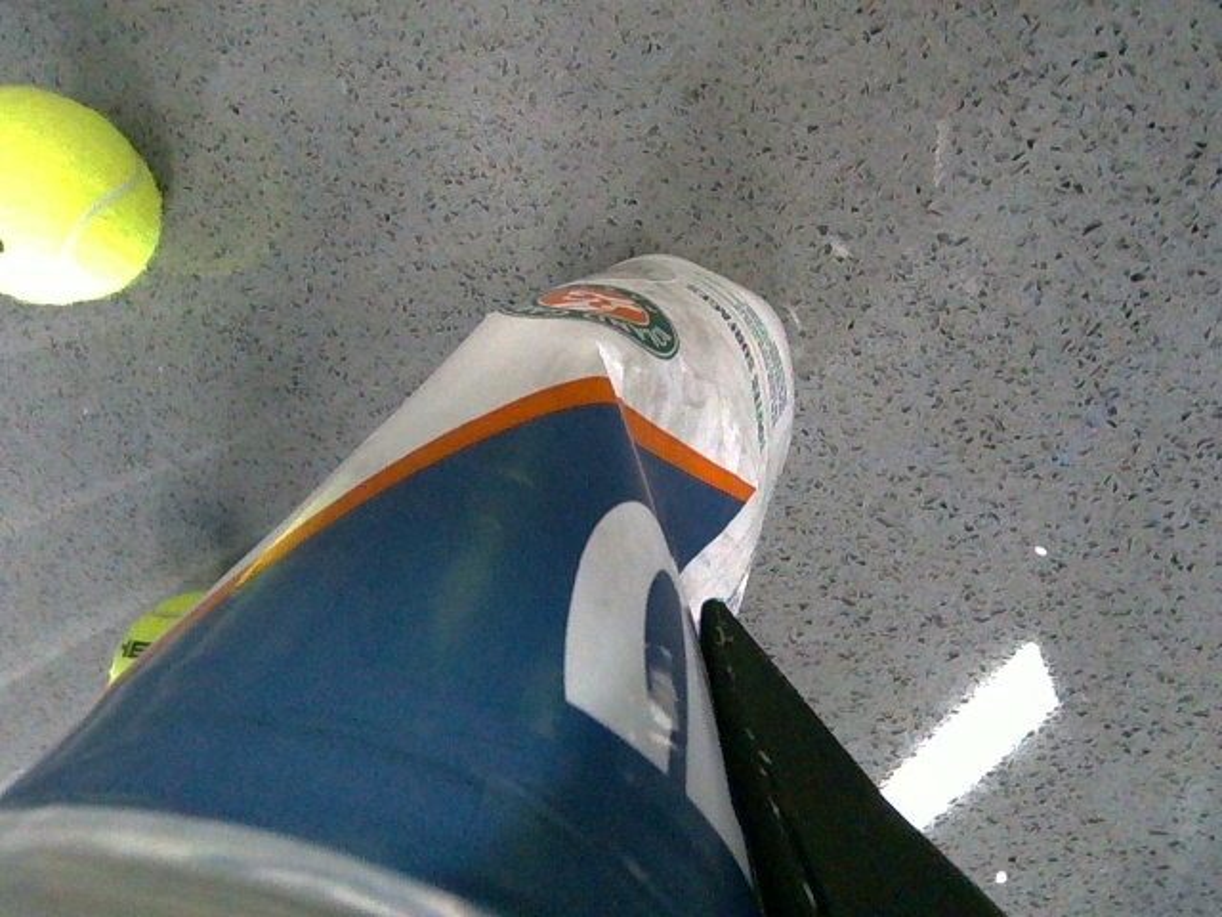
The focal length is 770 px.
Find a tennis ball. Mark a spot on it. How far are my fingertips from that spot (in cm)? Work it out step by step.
Where the fingertips would meet: at (676, 630), depth: about 10.2 cm
Tennis ball: at (79, 191), depth: about 23.8 cm
Forward = object depth - fingertip depth = 23.8 - 10.2 = 13.6 cm
Right of the fingertips: about -17.6 cm
Down from the fingertips: about -10.9 cm
Distance = sqrt(forward^2 + right^2 + down^2) = sqrt(13.6^2 + (-17.6)^2 + (-10.9)^2) = 24.8 cm
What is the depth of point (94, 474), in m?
0.346
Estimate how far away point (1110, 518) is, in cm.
21.4
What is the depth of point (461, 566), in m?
0.069
